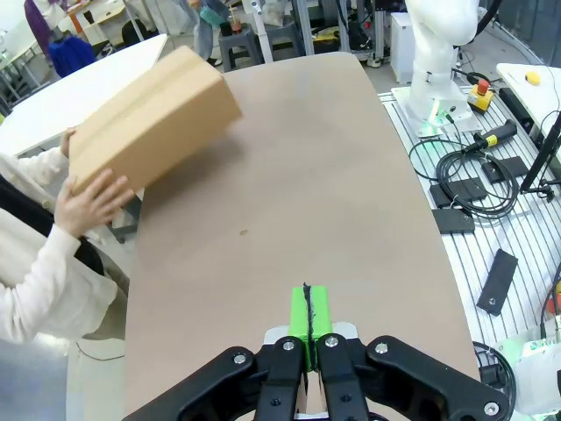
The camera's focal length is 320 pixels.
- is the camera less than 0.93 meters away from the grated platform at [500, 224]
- yes
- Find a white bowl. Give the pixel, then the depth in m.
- can't see any white bowl
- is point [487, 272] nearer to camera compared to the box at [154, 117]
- no
